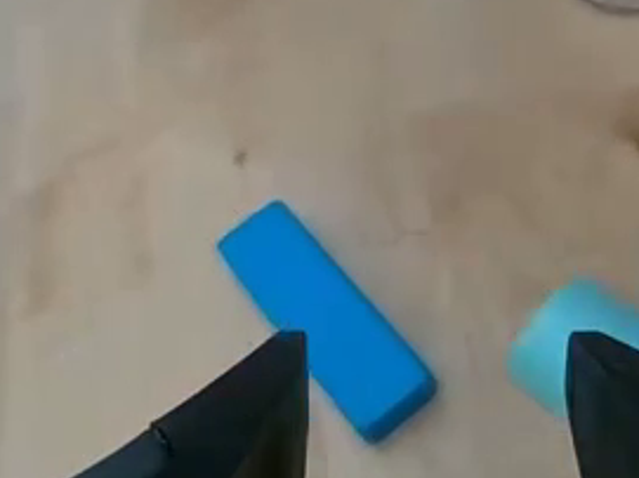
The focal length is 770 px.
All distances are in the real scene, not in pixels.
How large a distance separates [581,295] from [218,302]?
0.108m

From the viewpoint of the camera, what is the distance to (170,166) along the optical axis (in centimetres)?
27.0

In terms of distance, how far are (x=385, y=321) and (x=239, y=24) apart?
146 mm

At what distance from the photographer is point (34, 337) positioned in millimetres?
247

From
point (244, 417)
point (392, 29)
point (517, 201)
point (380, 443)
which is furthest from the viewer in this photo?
point (392, 29)

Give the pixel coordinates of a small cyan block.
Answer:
[560, 314]

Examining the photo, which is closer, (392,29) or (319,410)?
(319,410)

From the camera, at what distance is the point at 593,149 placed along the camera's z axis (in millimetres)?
236

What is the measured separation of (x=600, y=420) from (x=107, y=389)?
172 millimetres

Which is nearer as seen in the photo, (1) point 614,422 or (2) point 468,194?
(1) point 614,422

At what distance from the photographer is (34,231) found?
269 millimetres

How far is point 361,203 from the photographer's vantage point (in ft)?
0.803

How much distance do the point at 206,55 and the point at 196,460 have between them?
9.62 inches

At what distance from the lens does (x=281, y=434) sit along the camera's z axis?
8.3 cm

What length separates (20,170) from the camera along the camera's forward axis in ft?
0.932

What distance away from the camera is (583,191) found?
229mm

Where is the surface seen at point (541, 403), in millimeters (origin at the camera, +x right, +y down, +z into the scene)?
(59, 44, 200)

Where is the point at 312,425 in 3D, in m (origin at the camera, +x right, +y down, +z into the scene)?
(-0.002, 0.052, 0.212)
